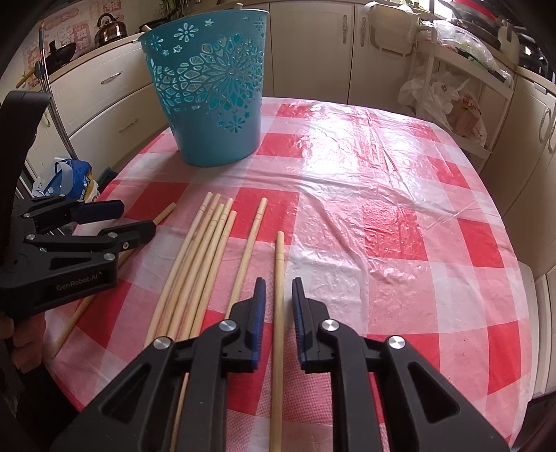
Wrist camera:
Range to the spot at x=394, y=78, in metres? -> Somewhere near 0.621 m.
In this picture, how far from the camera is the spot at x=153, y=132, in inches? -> Estimated at 44.1 in.
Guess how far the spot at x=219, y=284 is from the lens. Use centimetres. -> Maybe 13.6 cm.
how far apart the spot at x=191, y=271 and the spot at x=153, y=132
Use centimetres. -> Looks like 142.7 cm.
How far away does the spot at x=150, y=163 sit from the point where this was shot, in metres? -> That's 0.232 m.
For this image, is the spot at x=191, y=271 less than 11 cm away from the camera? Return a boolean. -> False
